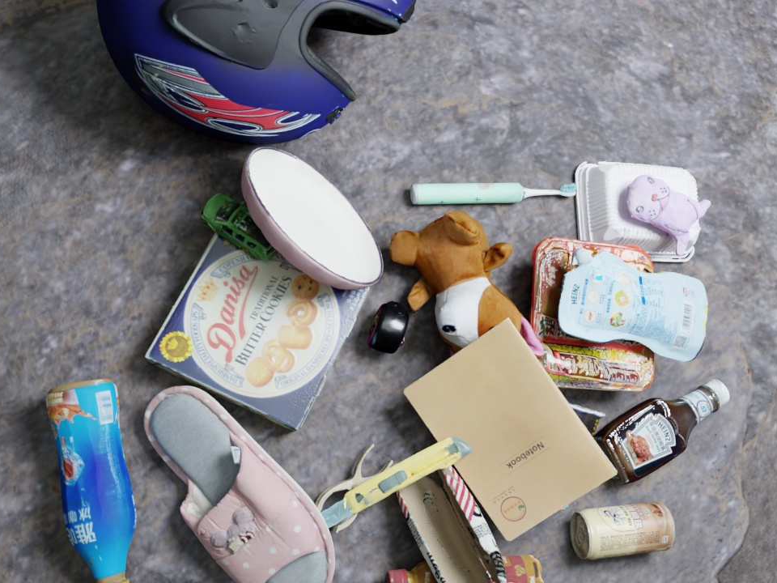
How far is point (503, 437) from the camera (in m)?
0.817
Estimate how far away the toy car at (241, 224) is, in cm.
80.4
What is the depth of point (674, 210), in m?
0.921
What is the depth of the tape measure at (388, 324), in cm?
86.4
